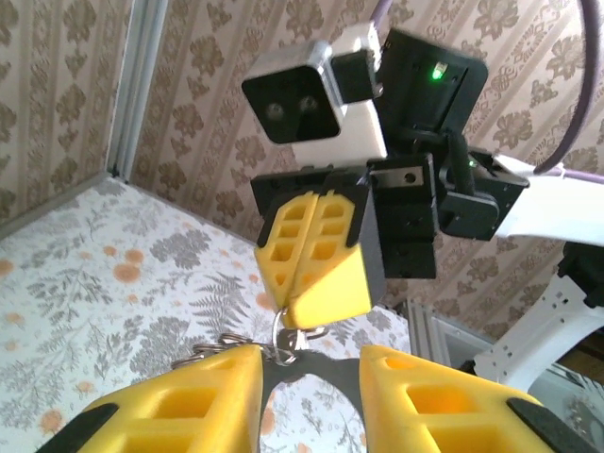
I need to know: is pixel (274, 123) nearer the camera than pixel (291, 385) is? Answer yes or no. Yes.
I need to know: is pixel (318, 221) nearer the camera than pixel (236, 317) is? Answer yes or no. Yes.
I need to know: is pixel (16, 335) nearer the camera than pixel (187, 194) is? Answer yes or no. Yes.
